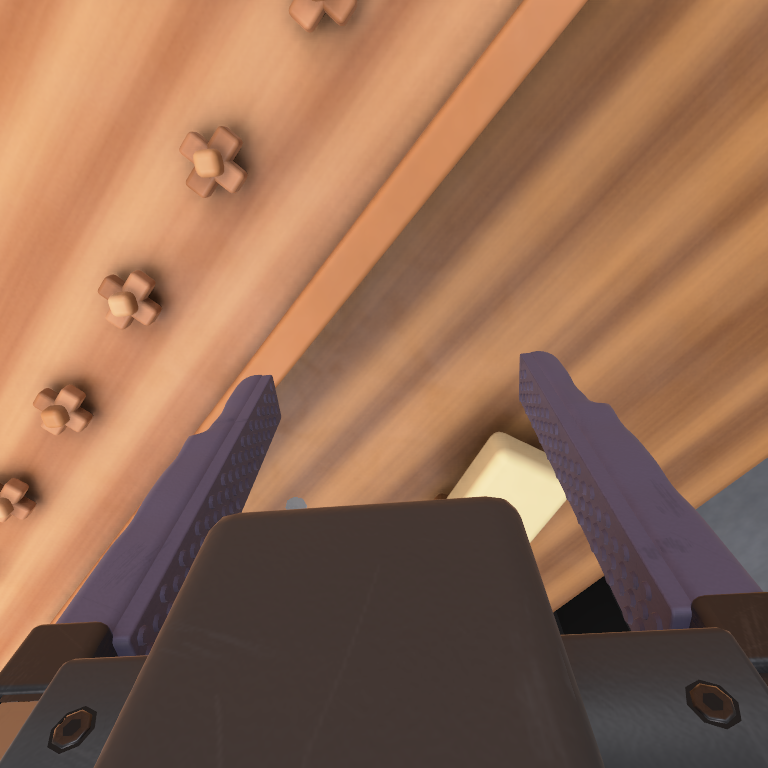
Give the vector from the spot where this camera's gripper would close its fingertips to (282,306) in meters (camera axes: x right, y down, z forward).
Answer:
(-0.052, -0.037, 0.068)

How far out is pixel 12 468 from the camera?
0.916ft

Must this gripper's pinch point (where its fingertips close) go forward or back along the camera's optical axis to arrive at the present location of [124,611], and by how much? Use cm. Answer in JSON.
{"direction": "back", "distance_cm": 8.6}

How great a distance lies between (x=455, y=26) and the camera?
0.189 m

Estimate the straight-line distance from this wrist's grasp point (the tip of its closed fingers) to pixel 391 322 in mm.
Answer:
107

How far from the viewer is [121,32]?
0.191 meters

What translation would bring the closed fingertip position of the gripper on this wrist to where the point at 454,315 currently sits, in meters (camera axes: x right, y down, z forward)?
(0.033, -0.037, 0.099)

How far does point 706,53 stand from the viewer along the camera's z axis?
21.6 cm

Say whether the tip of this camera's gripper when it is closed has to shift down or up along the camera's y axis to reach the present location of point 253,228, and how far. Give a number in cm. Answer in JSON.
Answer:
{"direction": "up", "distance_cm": 6.9}

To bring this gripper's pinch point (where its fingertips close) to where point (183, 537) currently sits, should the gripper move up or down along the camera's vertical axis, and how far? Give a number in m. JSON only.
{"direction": "down", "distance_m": 0.029}

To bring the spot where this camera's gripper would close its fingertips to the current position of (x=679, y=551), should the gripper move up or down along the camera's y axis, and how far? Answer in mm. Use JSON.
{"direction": "down", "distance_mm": 26}

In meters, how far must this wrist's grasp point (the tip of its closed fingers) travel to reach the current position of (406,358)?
0.112

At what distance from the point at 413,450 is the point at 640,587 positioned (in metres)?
0.225

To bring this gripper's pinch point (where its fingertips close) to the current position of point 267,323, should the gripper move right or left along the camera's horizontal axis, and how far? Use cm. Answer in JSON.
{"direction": "left", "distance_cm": 6.0}

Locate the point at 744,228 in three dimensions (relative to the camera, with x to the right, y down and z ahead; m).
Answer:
(0.177, -0.076, 0.246)

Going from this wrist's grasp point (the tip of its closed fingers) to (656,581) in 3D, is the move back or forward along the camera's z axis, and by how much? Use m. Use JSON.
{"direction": "back", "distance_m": 0.091}

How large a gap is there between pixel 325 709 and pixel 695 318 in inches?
11.58

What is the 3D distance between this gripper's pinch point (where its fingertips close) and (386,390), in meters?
0.119

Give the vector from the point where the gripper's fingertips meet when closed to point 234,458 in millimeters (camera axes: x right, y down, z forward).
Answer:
(-42, 18, -43)

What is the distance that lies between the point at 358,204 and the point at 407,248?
0.044m
